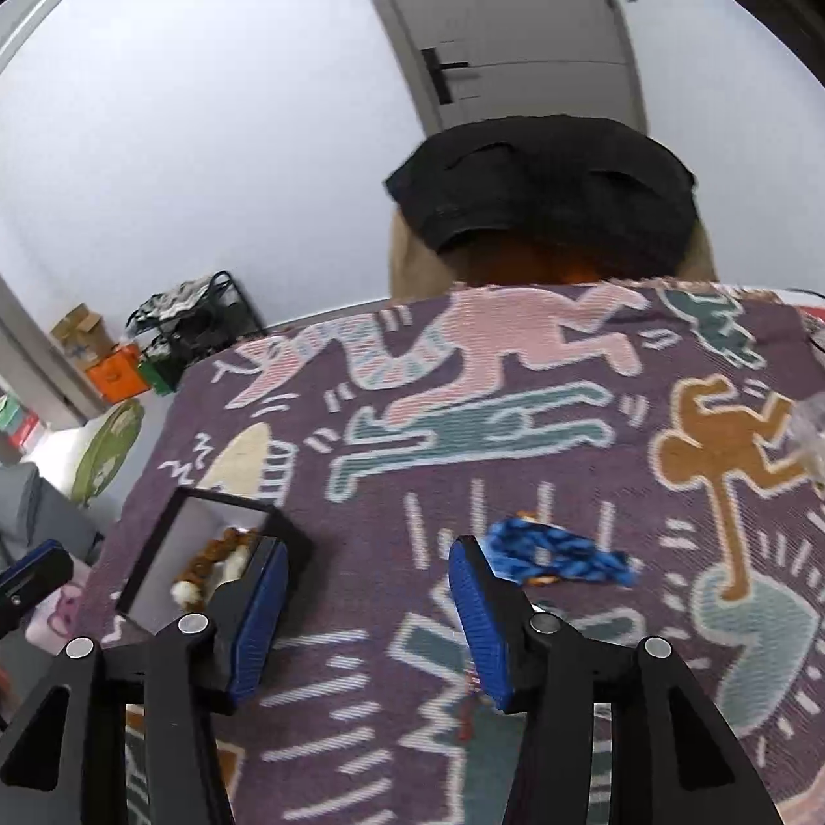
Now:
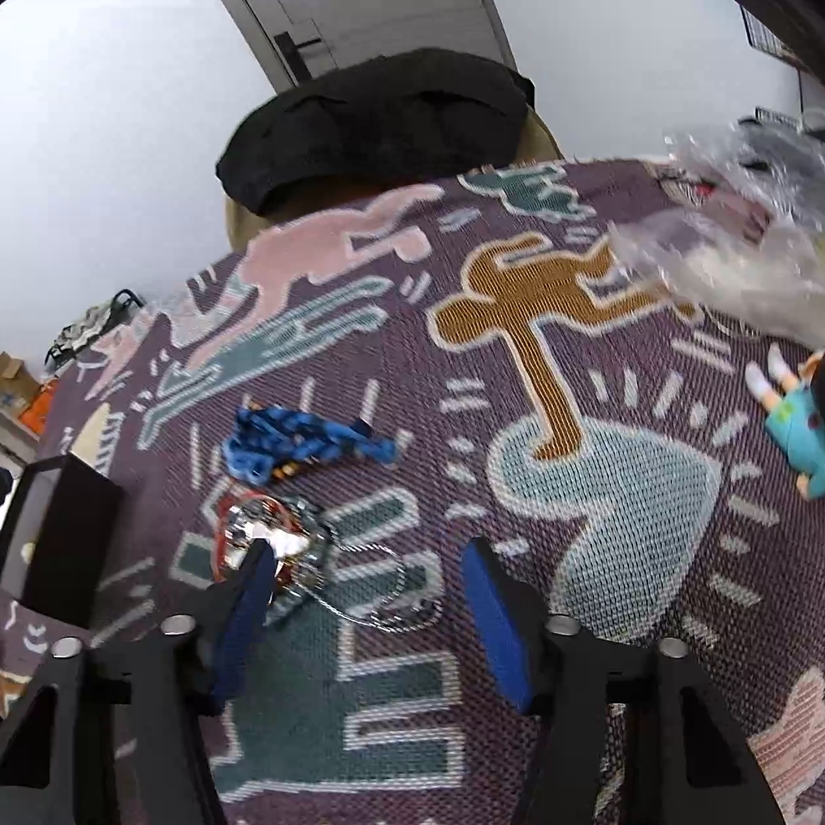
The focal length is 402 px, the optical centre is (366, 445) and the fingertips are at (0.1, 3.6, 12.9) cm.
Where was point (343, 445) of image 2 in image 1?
[607, 571]
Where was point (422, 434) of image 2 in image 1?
[649, 564]
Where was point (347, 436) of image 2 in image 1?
[611, 565]
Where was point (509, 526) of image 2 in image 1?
[701, 647]
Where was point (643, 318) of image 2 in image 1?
[794, 487]
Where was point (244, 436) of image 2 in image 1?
[506, 540]
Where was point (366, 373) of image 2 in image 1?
[601, 493]
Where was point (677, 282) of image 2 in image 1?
out of view
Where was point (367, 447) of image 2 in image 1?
[621, 574]
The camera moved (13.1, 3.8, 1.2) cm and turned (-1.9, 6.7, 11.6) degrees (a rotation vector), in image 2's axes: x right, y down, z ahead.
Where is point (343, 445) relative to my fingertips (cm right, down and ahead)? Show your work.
In image 1: (607, 571)
Lens distortion: too large to triangulate
Estimated depth ≈ 19.2 cm
Right of the camera = (x − centre x) × depth / focal length = (343 − 366) × 19.2 / 402 = -1.1 cm
Down from the camera = (y − centre y) × depth / focal length = (445 − 445) × 19.2 / 402 = 0.0 cm
From the fingertips = (right, down, depth) − fingertips = (-1.1, 0.0, 19.2) − (0.1, 3.6, 12.9) = (-1.2, -3.6, 6.3) cm
Between the fingers? no
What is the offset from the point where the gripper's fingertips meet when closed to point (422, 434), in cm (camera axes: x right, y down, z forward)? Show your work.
In image 1: (649, 564)
Lens distortion: too large to triangulate
Estimated depth ≈ 20.2 cm
Right of the camera = (x − centre x) × depth / focal length = (422 − 366) × 20.2 / 402 = 2.8 cm
Down from the camera = (y − centre y) × depth / focal length = (434 − 445) × 20.2 / 402 = -0.6 cm
From the fingertips = (right, down, depth) − fingertips = (2.8, -0.6, 20.2) − (0.1, 3.6, 12.9) = (2.7, -4.2, 7.3) cm
Between the fingers? no
